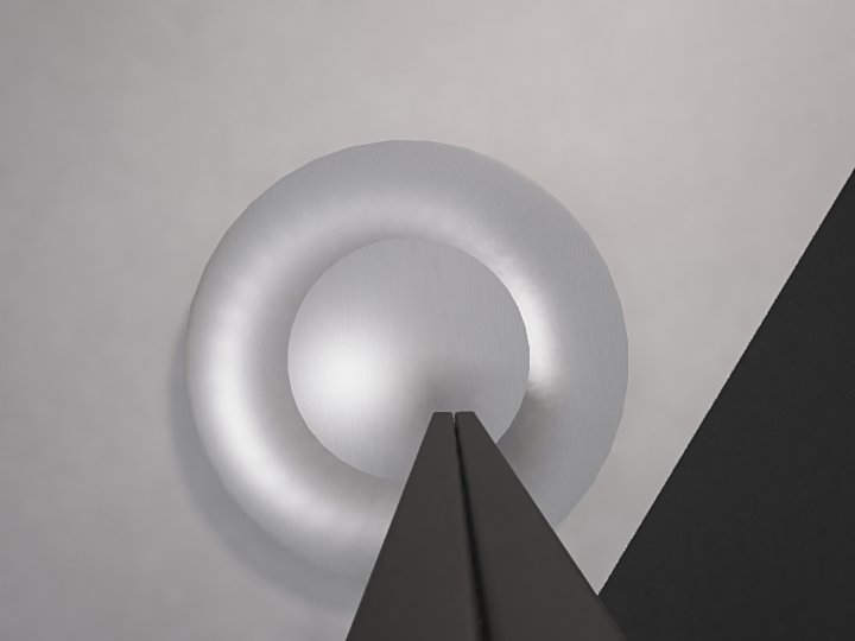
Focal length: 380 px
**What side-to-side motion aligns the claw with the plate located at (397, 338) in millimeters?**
left 25 millimeters

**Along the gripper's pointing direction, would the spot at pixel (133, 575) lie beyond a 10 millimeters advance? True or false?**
true

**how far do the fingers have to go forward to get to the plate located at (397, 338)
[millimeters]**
71 millimeters

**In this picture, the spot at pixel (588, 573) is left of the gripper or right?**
right

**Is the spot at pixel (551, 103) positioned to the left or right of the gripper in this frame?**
right

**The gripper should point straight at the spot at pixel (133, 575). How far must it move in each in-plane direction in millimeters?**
left 165 millimeters, down 112 millimeters

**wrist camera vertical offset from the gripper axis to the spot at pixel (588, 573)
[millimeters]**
down 117 millimeters

